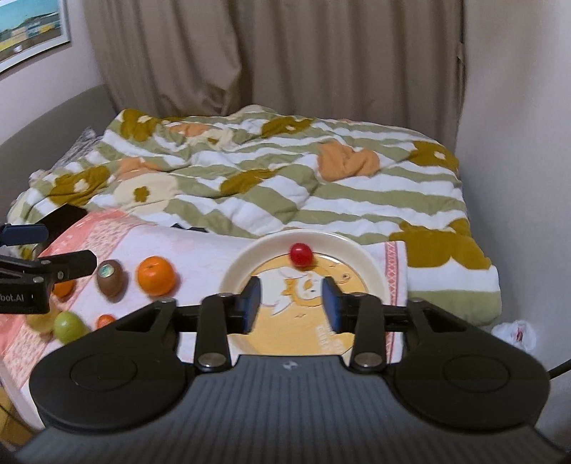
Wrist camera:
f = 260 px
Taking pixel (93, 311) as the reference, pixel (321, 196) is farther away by 492 millimeters.
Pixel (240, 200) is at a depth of 717 millimeters.
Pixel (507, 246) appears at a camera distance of 613 millimeters.
